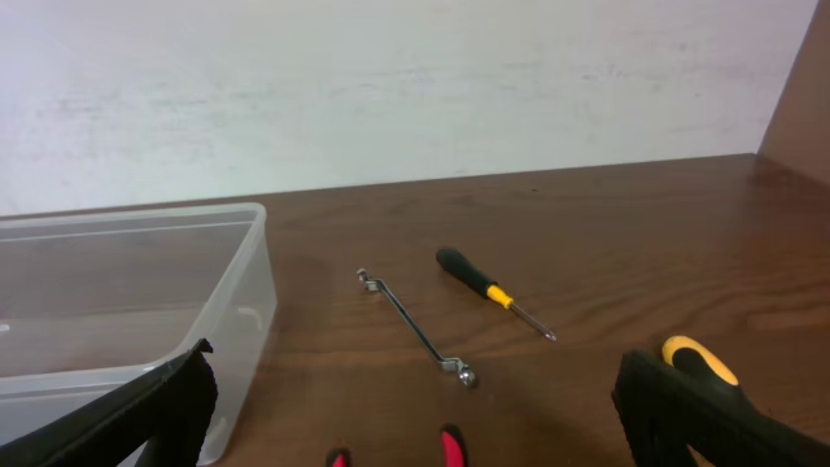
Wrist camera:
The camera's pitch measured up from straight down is 60 deg.
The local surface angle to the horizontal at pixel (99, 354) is 1 deg.
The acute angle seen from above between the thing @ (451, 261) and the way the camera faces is 28 deg.
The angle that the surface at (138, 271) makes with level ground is 82 deg.
